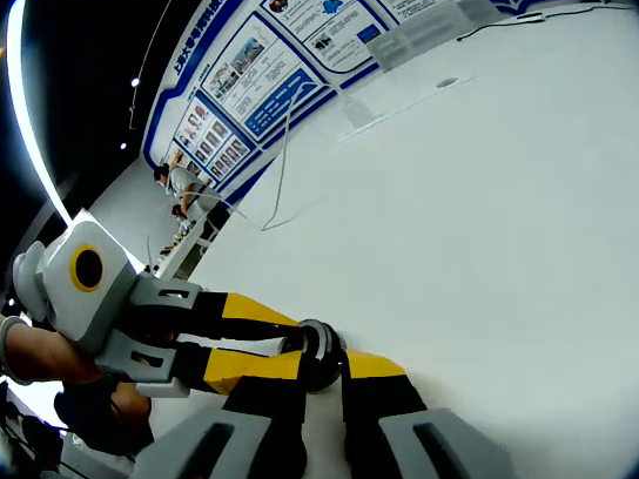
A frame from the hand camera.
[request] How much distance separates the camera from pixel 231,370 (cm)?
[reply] 10.8 centimetres.
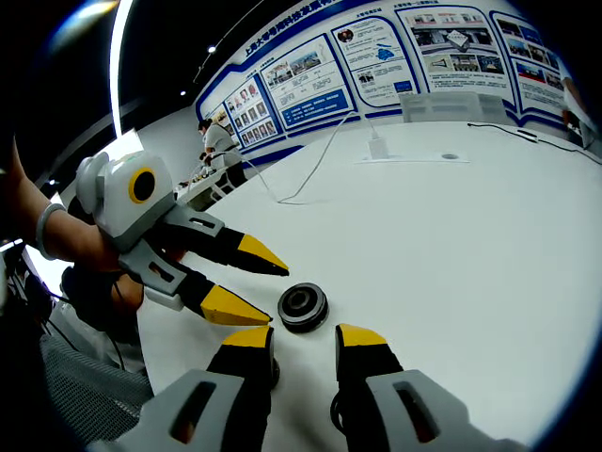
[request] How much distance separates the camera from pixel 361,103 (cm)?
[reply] 175.3 centimetres.
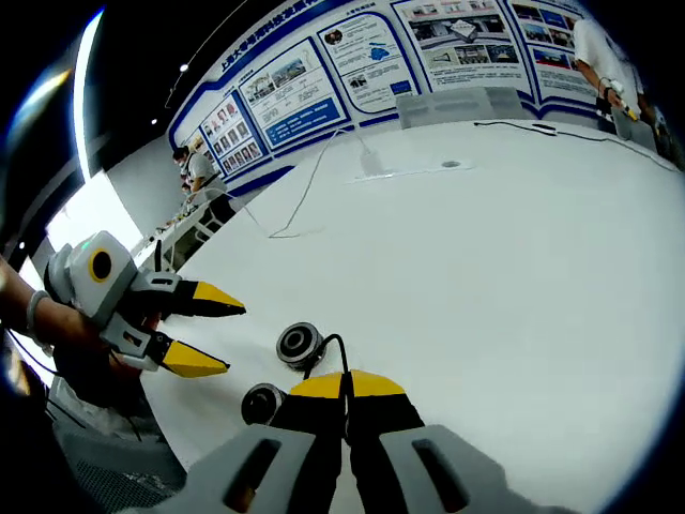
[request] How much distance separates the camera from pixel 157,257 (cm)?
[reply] 32.9 centimetres.
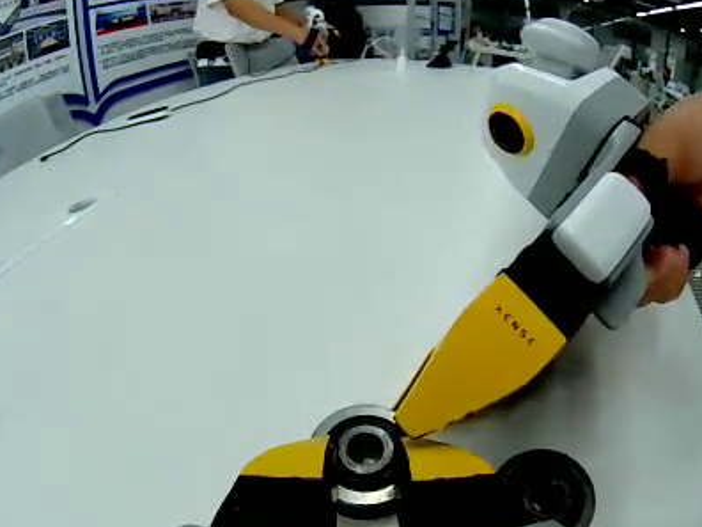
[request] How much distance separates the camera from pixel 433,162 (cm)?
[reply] 39.1 centimetres.
